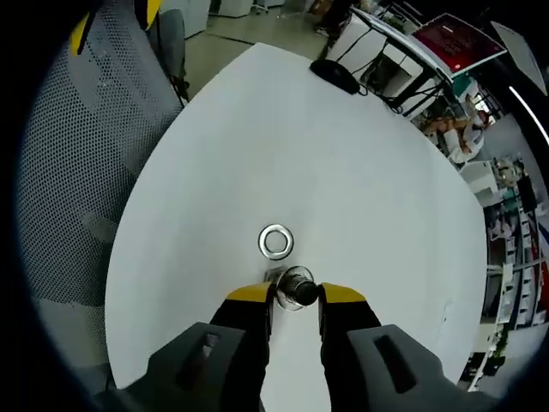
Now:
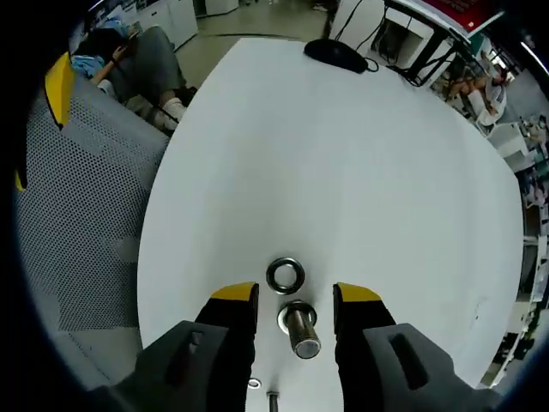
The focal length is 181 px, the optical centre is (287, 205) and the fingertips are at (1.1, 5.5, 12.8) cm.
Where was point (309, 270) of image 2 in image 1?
[296, 243]
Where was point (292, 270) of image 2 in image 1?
[283, 237]
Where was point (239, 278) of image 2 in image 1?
[229, 251]
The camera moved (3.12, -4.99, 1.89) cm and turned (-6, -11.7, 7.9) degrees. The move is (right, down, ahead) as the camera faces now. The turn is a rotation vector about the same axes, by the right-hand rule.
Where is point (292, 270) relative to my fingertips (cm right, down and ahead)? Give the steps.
Same point in image 1: (283, 237)
Lens distortion: small
Corrected for the turn = (283, 237) rotated by (6, 11.7, -7.9) degrees = (323, 216)
Parallax in y = 216 − 270 = -54 px
Pixels from centre = 216 − 205 = 11 px
Depth = (focal length × move down − pixels from centre × move ahead) ÷ parallax = (181 × (-4.99) − 11 × 1.89) ÷ (-54) = (-903.19 − 20.79) ÷ (-54) = -923.98 ÷ (-54) = 17.1 cm
Right of the camera ≈ 0.5 cm
Down from the camera ≈ 6.4 cm
Offset = (right, down, depth) − fingertips = (0.5, 6.4, 17.1) − (1.1, 5.5, 12.8) = (-0.6, 0.9, 4.3) cm
Between the fingers? no
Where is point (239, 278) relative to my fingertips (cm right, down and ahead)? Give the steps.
Same point in image 1: (229, 251)
Lens distortion: too large to triangulate
Depth by eye ≈ 16.0 cm
Right of the camera ≈ -4.6 cm
Down from the camera ≈ 7.0 cm
Offset = (right, down, depth) − fingertips = (-4.6, 7.0, 16.0) − (1.1, 5.5, 12.8) = (-5.7, 1.5, 3.2) cm
Between the fingers? no
